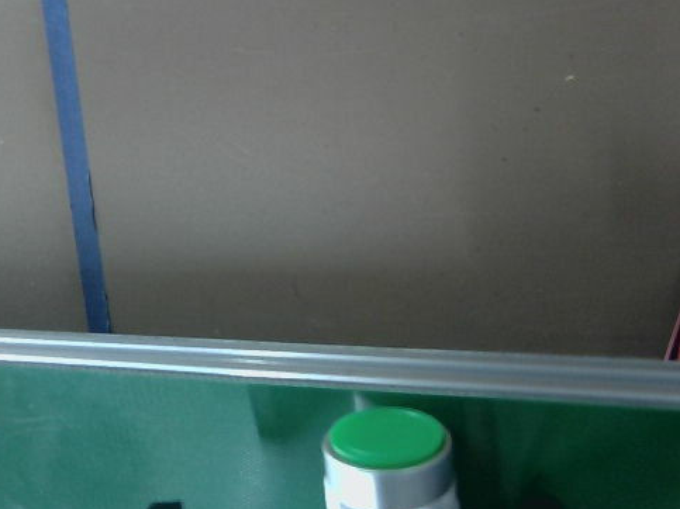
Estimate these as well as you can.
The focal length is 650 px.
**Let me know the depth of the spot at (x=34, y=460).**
188 millimeters.

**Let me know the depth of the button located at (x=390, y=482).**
129 millimeters.

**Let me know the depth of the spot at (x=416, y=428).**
141 millimeters.

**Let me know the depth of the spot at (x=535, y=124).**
197 millimeters.

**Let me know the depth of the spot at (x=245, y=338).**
236 millimeters.

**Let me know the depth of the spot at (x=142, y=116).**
228 millimeters.

